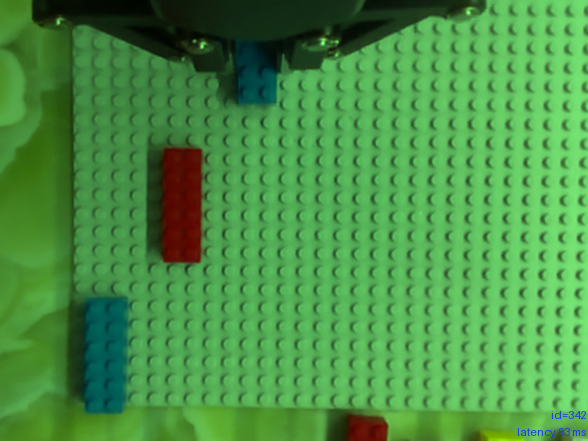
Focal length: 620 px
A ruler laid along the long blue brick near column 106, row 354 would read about 47 millimeters.
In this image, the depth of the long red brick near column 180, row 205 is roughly 257 millimeters.
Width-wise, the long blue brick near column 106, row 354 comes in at 18 millimeters.
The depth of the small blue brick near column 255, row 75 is 253 millimeters.
